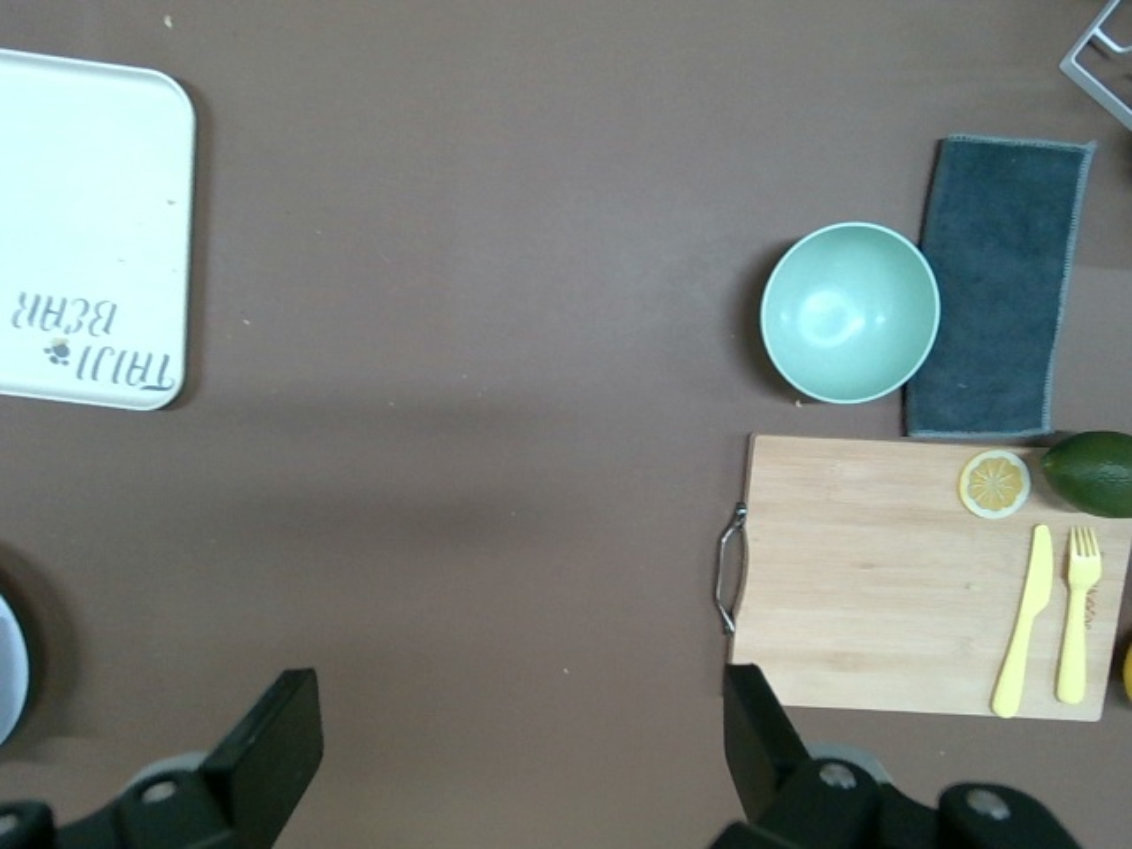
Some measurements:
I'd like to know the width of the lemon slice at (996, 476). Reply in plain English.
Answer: Edge to edge, the lemon slice at (996, 476) spans 5.9 cm.
